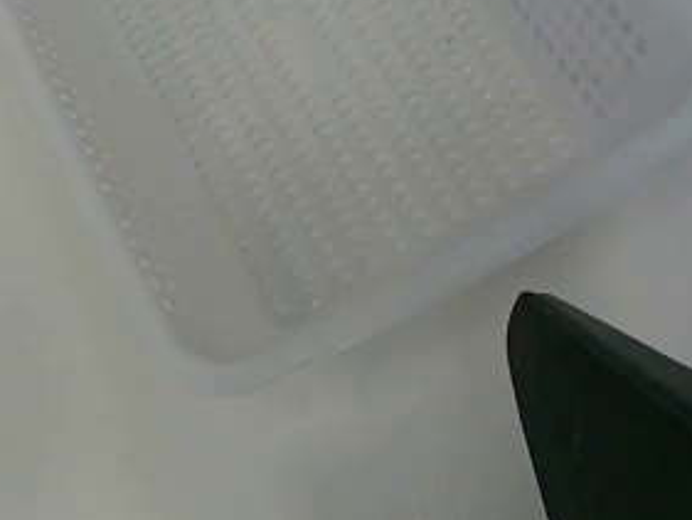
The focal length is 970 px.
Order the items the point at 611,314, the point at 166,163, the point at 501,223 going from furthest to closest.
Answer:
1. the point at 166,163
2. the point at 611,314
3. the point at 501,223

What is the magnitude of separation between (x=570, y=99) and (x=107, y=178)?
0.231 meters

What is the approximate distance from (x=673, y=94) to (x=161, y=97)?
10.57 inches

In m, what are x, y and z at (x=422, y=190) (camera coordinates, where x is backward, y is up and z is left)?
(-0.498, 0.036, -0.038)

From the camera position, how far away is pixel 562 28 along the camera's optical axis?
470 millimetres

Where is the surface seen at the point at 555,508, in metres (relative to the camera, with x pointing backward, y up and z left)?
(-0.137, -0.033, -0.028)

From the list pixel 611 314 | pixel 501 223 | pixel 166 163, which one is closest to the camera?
pixel 501 223

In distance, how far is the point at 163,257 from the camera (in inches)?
16.96

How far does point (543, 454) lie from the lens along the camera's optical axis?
14.0 cm

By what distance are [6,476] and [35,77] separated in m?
0.206

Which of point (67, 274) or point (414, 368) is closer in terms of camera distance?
point (414, 368)

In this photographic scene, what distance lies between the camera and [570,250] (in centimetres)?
48.5

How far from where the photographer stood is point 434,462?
18.33 inches

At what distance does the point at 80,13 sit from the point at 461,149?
225 millimetres

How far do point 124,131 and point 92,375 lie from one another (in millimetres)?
128

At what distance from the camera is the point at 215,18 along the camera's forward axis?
53.9 centimetres

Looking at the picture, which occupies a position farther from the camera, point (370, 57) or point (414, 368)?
point (370, 57)

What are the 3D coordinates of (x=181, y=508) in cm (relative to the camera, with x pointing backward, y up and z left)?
(-47.3, -12.1, 8.1)

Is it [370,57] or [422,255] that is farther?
[370,57]

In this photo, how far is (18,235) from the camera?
1.715ft

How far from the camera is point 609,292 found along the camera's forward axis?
0.477 meters

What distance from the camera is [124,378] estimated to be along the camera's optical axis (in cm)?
49.4

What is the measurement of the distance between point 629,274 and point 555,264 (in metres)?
0.034
